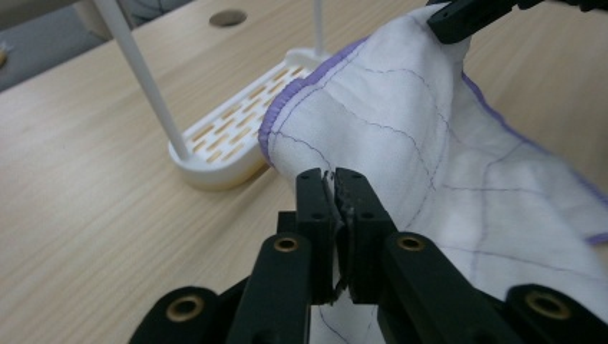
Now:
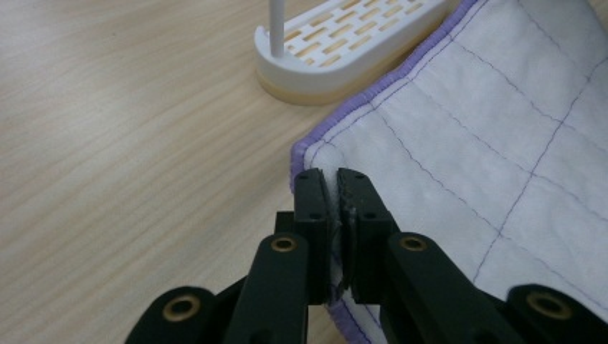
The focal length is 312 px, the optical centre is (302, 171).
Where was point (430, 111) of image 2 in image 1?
hidden
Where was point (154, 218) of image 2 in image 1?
[92, 309]
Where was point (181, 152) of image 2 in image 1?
[116, 248]
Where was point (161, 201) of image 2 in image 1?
[98, 293]
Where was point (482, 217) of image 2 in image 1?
hidden
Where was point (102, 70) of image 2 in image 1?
[54, 182]
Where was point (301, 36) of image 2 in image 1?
[214, 131]
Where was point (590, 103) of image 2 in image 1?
[447, 156]
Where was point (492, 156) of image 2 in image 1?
hidden
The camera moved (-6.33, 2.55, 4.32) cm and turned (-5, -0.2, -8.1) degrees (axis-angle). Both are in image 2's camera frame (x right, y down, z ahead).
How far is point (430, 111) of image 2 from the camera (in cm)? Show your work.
In image 1: hidden, so can't triangulate
Depth by eye ≈ 17.0 cm
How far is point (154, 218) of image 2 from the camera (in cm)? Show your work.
In image 1: (92, 309)
Lens distortion: small
Without the rotation = (92, 309) rotated by (5, 0.2, 8.1) degrees = (85, 248)
Parallax in x = 85 − 154 = -69 px
Pixels from centre = 85 − 302 = -217 px
Depth = (focal length × move right − pixels from centre × move ahead) / parallax = (312 × (-6.33) − (-217) × 4.32) / (-69) = (-1974.96 − (-937.44)) / (-69) = -1037.52 / (-69) = 15.0 cm
